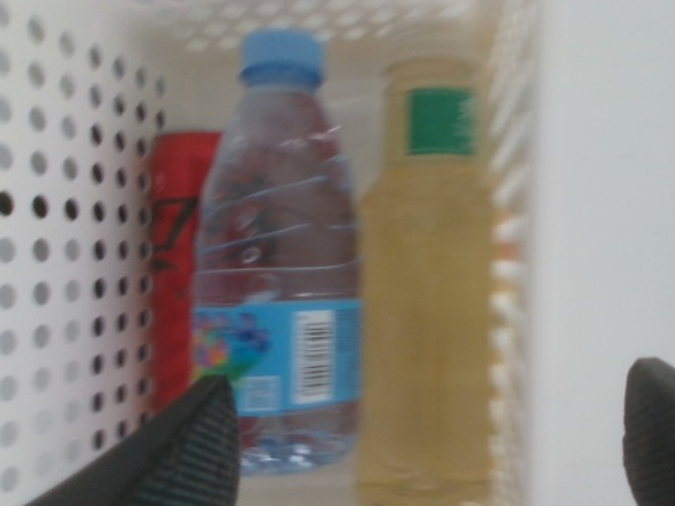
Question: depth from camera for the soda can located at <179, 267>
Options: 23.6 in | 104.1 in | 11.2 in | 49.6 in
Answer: 11.2 in

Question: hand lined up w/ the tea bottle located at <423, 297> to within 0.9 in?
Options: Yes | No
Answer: No

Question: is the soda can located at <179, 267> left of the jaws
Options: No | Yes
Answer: Yes

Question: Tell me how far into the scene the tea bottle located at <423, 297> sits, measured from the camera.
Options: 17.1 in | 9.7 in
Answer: 9.7 in

